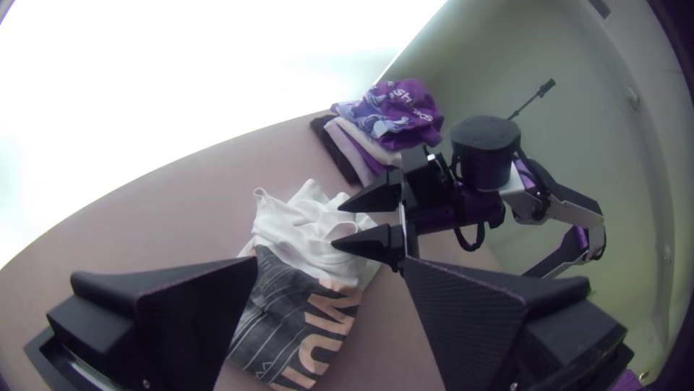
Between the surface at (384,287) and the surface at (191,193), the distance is 37.5 cm.
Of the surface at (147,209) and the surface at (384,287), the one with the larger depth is the surface at (384,287).
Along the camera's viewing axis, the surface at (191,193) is 35.0 cm out.
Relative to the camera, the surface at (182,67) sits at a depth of 33.0 cm.
